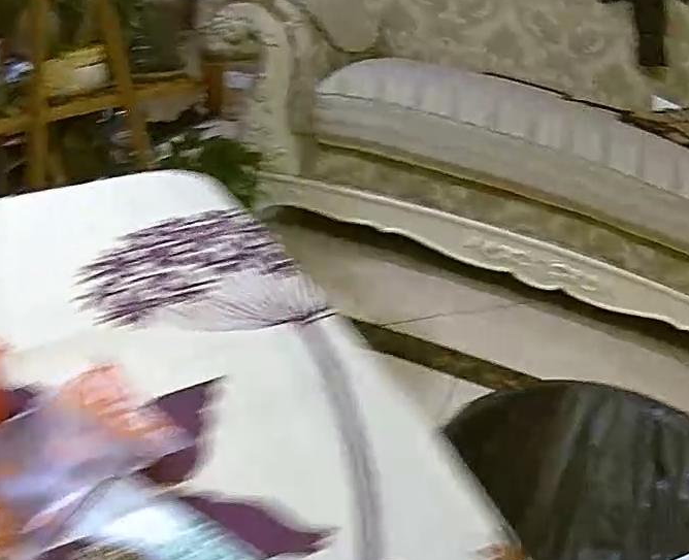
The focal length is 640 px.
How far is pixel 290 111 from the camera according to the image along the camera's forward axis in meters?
1.59

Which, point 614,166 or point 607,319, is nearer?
point 614,166

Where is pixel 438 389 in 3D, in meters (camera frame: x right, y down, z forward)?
(0.197, 0.215, 1.282)

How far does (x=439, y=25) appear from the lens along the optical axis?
193.5 centimetres

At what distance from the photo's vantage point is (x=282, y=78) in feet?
5.07

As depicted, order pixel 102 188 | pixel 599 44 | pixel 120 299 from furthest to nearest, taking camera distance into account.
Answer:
1. pixel 599 44
2. pixel 102 188
3. pixel 120 299

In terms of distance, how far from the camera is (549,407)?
0.40 m

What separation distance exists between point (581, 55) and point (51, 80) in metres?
1.54

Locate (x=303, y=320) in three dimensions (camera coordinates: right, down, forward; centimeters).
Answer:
(-1.8, 1.8, 28.1)

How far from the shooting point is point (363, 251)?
1729 millimetres

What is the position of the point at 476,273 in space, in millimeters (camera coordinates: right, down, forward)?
(359, -27, 1706)

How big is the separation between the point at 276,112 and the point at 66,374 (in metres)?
1.44

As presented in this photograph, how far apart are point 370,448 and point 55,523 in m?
0.11

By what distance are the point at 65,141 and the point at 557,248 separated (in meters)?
1.15

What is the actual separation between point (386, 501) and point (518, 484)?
0.23m

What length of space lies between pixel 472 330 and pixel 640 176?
1.821 feet

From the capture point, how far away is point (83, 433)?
7.17 inches

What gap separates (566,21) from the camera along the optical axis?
1.82 metres

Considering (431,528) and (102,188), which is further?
(102,188)

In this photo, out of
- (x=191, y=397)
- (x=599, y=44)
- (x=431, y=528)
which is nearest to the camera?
(x=431, y=528)

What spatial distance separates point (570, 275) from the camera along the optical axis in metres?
1.53

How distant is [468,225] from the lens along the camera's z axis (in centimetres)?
156.8

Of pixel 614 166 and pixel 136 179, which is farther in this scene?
pixel 614 166
